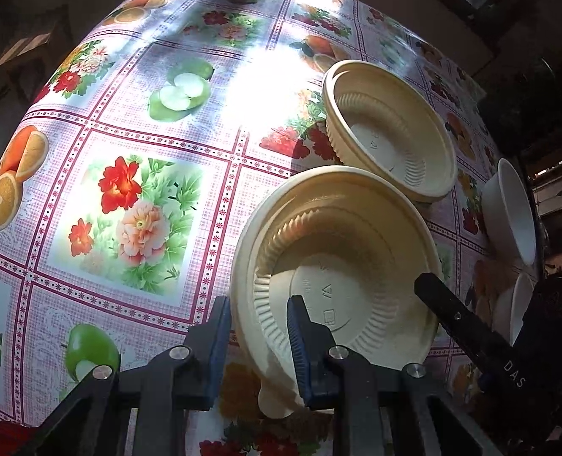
The camera sees the spot at pixel <47, 127> at a depth of thirteen centimetres.
In the real scene, the spot at pixel <146, 28> and the spot at pixel <193, 238> are separated by twenty-three centimetres, point to point.
From the lens, the spot at pixel <146, 28> is about eighteen centimetres away.
